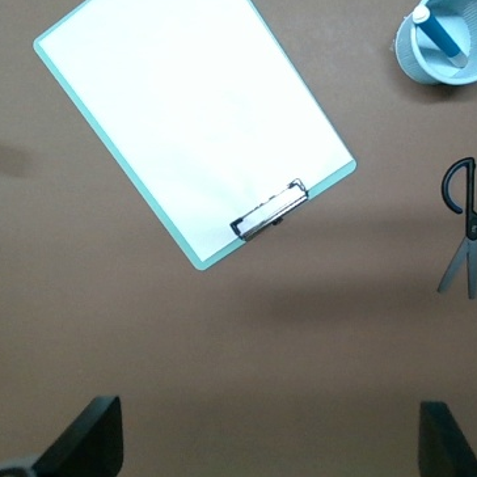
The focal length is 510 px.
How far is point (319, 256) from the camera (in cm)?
58.9
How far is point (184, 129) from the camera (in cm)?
56.0
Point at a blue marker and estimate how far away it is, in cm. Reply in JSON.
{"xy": [423, 17], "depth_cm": 42.8}
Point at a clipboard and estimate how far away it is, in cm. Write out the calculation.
Location: (169, 62)
Endpoints: (112, 155), (277, 42)
Span in the image = √((277 - 112)² + (155 - 42)²) = 200 px
Physical span ≈ 22.2 cm
Depth = focal length · physical span / span in the image = 510 · 22.2 / 200 = 56.6 cm
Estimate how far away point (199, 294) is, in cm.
60.0
